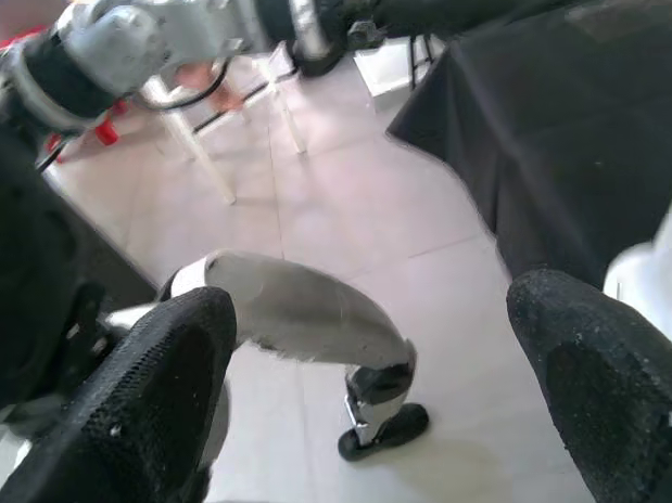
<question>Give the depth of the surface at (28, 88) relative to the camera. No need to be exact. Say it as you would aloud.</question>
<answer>two hundred fifty-seven millimetres</answer>
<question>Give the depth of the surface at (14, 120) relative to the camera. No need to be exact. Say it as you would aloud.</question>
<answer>two hundred sixty-one millimetres</answer>
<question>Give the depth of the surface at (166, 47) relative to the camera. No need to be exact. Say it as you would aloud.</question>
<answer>two hundred sixty-eight millimetres</answer>
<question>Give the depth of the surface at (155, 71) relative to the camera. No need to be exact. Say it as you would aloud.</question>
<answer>two hundred seventy-nine millimetres</answer>
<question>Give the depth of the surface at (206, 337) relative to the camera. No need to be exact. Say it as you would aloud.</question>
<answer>eighty-five millimetres</answer>
